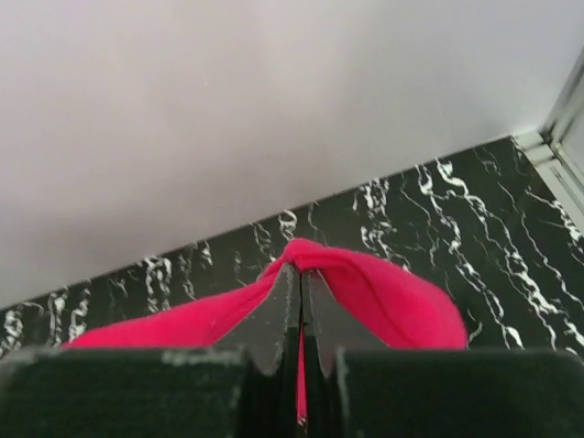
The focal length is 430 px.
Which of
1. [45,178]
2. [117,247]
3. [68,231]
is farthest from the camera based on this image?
[117,247]

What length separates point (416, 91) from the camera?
0.52 meters

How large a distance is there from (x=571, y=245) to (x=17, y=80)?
661 mm

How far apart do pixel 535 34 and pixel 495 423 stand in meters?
0.58

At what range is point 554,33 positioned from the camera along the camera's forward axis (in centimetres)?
50.0

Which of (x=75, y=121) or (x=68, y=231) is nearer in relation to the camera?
(x=75, y=121)

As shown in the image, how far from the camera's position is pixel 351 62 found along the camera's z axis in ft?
1.49

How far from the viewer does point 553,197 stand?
60.4cm

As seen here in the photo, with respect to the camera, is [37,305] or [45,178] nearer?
[45,178]

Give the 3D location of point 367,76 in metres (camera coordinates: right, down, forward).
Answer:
(0.085, -0.160, 0.479)

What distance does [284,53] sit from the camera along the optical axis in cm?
42.2

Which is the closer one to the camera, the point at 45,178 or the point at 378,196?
the point at 45,178

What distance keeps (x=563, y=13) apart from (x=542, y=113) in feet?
0.64

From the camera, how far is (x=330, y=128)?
1.767 ft

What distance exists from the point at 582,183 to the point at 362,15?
0.45 meters

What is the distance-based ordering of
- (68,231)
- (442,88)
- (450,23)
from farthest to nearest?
(68,231), (442,88), (450,23)

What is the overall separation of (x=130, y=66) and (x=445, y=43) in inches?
13.01

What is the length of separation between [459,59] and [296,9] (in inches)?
8.77

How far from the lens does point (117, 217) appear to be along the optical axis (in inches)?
22.44

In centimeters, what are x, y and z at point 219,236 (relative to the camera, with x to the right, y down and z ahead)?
(-11.2, 2.7, 67.5)

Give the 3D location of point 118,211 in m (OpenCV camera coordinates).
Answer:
(-0.224, -0.009, 0.561)

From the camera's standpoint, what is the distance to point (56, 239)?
0.57 meters

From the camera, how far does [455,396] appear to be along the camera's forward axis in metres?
0.03
